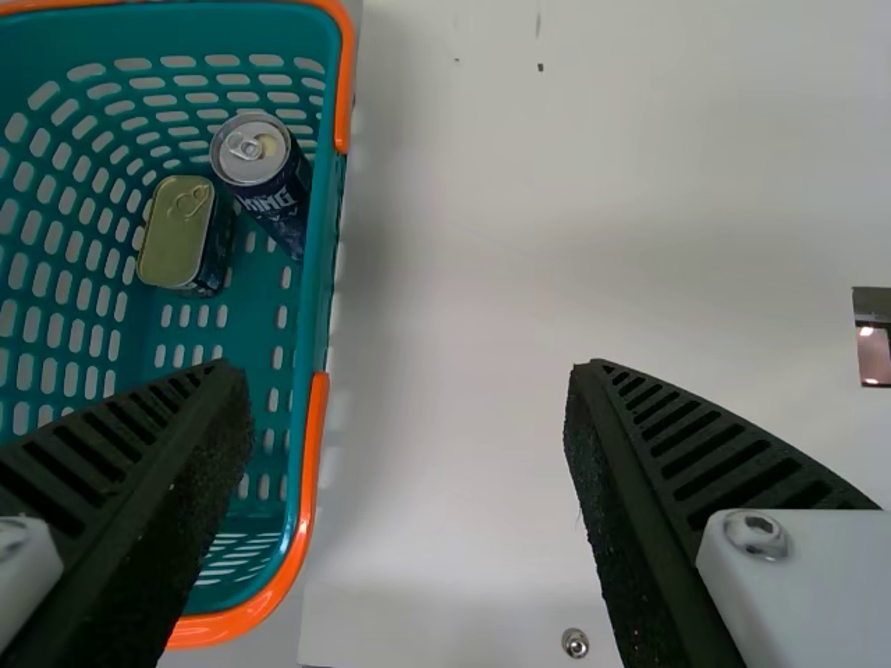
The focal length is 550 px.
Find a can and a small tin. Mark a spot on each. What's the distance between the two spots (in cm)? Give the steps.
Can: at (258, 159), depth ~ 35.2 cm
Small tin: at (187, 244), depth ~ 45.3 cm
Gap in the image plane ~ 10.3 cm
Depth gap = 45.3 - 35.2 = 10.1 cm
Distance = sqrt(gap in the image plane**2 + depth gap**2) = sqrt(10.3**2 + 10.1**2) = 14.4 cm
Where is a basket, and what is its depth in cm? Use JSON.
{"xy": [119, 91], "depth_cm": 41.6}
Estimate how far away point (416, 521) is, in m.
0.31
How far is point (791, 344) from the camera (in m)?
0.32
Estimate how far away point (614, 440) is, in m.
0.09
